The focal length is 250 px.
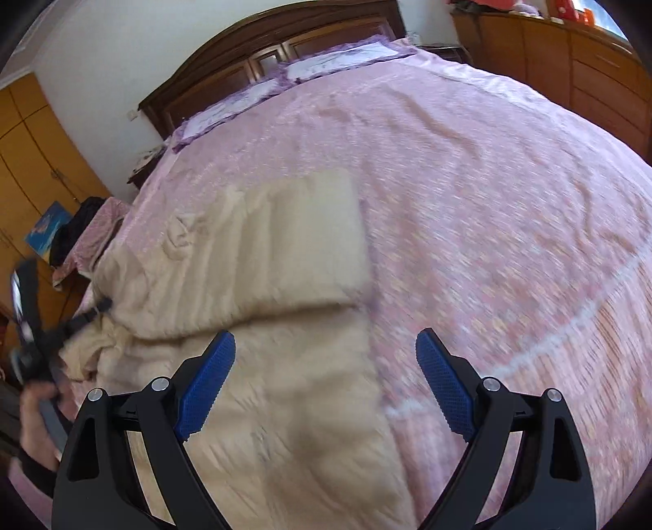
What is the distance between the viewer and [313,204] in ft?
0.828

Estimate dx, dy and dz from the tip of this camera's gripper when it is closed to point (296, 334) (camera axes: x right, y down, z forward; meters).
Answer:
(-0.021, 0.014, 0.058)

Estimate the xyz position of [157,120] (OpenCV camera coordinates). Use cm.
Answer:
(-128.8, -114.8, 139.5)

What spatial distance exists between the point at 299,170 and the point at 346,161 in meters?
0.086

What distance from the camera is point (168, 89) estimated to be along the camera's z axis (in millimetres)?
1237

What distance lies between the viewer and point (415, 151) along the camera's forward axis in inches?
12.71

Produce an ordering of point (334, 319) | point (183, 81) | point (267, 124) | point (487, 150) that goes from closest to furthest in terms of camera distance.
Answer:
1. point (334, 319)
2. point (487, 150)
3. point (267, 124)
4. point (183, 81)

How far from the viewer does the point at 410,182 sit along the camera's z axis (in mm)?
281

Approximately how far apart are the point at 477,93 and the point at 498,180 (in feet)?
1.402

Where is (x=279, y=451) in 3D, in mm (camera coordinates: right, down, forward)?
(-30, 125, 137)

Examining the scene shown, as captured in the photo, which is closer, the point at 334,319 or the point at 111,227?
the point at 334,319

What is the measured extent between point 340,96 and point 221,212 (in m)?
0.586

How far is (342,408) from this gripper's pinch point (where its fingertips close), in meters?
0.055

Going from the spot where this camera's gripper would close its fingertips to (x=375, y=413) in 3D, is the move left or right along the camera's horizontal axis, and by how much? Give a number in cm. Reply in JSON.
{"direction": "right", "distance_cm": 3.1}

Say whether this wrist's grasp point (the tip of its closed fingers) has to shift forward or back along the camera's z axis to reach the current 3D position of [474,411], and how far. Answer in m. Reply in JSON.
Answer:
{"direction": "back", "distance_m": 0.071}

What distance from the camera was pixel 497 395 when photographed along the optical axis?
0.188 ft

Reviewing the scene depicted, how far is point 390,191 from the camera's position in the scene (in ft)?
0.926

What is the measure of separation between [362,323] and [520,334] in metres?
0.126

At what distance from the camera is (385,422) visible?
0.132m

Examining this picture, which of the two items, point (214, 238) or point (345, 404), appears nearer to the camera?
point (345, 404)

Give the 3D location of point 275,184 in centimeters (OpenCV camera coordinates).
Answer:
(-6.5, -11.2, 32.2)

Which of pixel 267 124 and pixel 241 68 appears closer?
pixel 267 124

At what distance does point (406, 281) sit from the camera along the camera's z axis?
20.5cm

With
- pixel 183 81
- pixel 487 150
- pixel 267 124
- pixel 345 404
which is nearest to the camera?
pixel 345 404

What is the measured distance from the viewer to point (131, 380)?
0.228 meters

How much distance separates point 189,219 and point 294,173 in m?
0.205

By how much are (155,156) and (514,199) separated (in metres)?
2.007
